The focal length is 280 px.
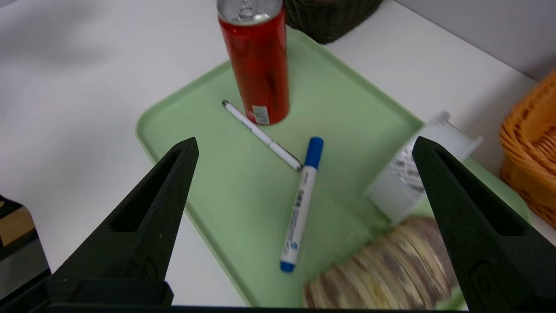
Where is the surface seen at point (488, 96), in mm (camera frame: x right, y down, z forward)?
(261, -77, 350)

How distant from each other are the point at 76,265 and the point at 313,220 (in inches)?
9.60

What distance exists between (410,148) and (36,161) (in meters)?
0.425

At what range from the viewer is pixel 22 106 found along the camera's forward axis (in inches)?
15.48

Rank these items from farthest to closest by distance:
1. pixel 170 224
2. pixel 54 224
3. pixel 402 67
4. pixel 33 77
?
pixel 33 77 > pixel 402 67 > pixel 54 224 > pixel 170 224

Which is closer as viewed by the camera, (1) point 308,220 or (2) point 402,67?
(1) point 308,220

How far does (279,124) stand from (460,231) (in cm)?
27.8

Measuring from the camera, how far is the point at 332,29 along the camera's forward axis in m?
0.378

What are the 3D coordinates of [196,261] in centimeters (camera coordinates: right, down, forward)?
(-8.4, 10.2, 27.9)

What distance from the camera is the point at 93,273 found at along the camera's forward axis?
0.061 meters

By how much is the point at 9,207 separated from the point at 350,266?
383 mm

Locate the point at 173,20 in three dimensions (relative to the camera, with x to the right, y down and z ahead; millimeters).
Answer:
(-175, -226, 460)

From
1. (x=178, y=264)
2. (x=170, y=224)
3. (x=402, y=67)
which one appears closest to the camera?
(x=170, y=224)

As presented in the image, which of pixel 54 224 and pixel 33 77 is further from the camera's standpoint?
pixel 33 77

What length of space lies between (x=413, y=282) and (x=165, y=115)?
1.087 ft

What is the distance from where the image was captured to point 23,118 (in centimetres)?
38.3

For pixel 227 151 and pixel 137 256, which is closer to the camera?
pixel 137 256

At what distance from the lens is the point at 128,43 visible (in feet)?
1.449

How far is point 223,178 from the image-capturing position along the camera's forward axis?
0.319 m

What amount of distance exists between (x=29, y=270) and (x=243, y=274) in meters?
0.333

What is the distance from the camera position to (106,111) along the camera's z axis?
378 mm

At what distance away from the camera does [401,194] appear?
0.738 feet

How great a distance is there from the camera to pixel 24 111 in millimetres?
389
